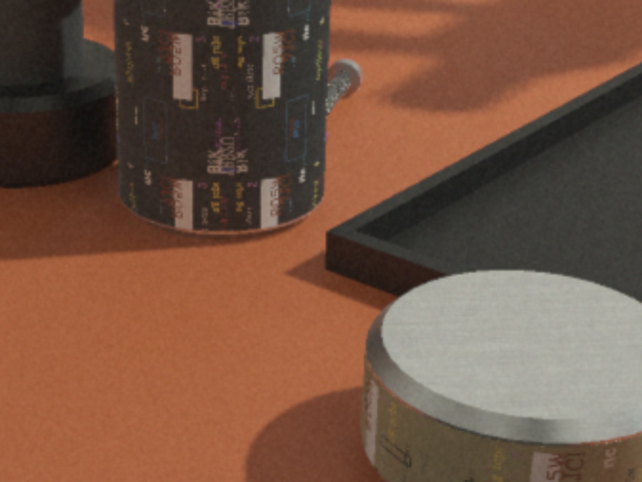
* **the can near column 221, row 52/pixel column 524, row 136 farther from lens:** Pixel column 524, row 136
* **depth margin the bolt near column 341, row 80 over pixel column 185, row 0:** 15.6 cm
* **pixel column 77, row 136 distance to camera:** 55.1 cm
